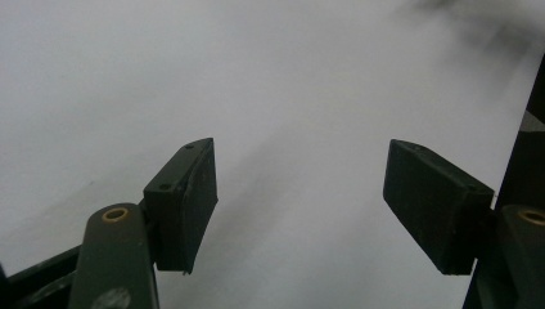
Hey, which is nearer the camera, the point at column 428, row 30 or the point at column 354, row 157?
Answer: point at column 354, row 157
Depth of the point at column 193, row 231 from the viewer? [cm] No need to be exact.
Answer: 8
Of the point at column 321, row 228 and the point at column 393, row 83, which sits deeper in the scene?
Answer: point at column 393, row 83
